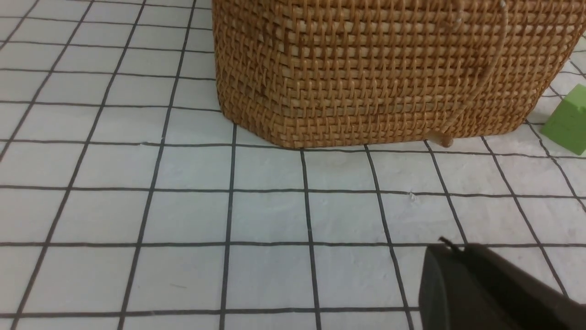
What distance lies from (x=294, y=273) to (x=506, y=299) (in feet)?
0.477

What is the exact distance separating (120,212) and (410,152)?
7.80 inches

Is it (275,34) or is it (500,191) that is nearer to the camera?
(275,34)

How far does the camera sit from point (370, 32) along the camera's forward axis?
9.29 inches

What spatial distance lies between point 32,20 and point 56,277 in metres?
0.271

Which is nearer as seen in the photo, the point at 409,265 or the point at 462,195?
the point at 409,265

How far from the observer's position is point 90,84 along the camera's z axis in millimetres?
316

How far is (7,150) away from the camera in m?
0.262

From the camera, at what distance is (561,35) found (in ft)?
0.866

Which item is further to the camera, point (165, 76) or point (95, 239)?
point (165, 76)

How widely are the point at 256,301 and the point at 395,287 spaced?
0.075m

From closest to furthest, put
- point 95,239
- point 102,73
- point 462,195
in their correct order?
1. point 95,239
2. point 462,195
3. point 102,73

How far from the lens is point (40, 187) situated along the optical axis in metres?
0.245

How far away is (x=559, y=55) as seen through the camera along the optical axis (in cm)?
27.6

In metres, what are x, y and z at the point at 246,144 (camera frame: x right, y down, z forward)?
(-0.034, -0.018, 0.288)

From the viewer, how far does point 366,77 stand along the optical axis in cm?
25.6

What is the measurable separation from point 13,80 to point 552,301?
359 mm

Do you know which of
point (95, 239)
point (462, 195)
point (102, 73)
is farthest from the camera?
point (102, 73)

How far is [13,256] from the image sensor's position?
214 mm

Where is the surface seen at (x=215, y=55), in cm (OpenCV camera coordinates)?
(-5.6, -8.0, 29.0)

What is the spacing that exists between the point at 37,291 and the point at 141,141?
113mm

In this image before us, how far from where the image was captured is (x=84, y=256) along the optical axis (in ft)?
0.716

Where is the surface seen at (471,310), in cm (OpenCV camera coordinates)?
(3.4, 2.7, 7.9)
